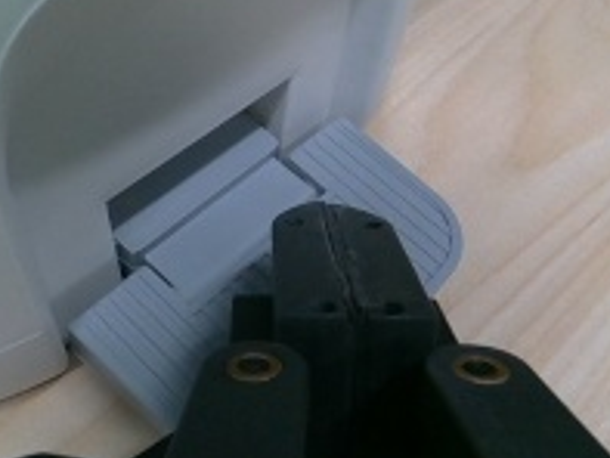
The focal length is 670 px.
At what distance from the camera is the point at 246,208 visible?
125 mm

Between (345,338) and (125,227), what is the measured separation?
0.053 metres

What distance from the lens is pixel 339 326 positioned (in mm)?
79

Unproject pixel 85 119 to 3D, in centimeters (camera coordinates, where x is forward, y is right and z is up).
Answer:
(8.1, -2.7, 1.4)

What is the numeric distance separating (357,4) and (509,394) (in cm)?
7.6

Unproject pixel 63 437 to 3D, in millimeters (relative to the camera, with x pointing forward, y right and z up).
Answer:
(109, -40, -35)

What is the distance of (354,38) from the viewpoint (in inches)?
4.95

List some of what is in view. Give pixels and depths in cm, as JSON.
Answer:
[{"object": "grey foot pedal", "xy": [153, 326], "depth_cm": 10.9}]

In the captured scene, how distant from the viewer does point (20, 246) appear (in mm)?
80

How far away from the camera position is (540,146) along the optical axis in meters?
0.161

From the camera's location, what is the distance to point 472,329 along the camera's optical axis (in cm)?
12.9

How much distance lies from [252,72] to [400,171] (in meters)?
0.039

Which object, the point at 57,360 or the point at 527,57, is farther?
the point at 527,57

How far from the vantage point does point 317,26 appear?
0.114 meters

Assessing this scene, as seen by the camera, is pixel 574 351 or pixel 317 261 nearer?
pixel 317 261

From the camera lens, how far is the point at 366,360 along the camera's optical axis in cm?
7.9

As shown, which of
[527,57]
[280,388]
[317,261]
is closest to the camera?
[280,388]

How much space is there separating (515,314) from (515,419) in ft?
0.231
